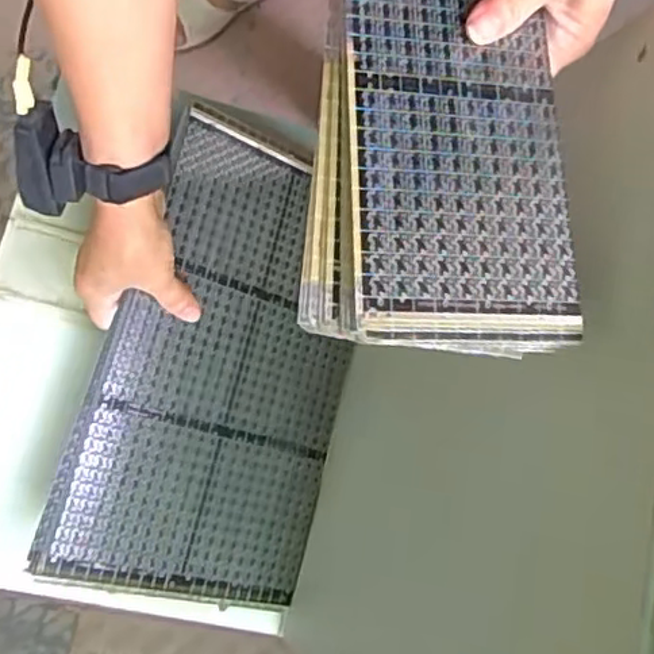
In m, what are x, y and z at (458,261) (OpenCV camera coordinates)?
(0.059, -0.031, 0.346)

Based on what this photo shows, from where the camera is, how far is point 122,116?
17.17 inches

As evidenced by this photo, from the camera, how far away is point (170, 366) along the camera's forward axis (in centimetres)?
57.6

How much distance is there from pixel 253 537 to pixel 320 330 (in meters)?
0.33

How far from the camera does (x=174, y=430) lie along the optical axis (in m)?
0.58

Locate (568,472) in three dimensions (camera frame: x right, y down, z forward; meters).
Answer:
(0.119, 0.069, 0.391)

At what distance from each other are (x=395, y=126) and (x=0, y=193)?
3.207ft

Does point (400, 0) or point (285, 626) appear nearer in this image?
point (400, 0)

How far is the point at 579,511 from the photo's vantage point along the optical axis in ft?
1.23

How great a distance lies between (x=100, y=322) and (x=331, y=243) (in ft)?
0.86

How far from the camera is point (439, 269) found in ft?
1.13

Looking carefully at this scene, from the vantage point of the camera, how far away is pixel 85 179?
46.2cm

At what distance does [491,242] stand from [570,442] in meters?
0.12

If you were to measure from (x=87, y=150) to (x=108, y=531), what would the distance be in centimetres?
26.7

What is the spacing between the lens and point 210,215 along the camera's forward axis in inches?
23.19

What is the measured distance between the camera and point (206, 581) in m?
0.60

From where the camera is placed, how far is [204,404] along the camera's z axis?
59.3cm

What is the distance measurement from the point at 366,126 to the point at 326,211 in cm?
4.4

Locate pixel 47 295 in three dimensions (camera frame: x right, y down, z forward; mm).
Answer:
(-220, -28, 607)
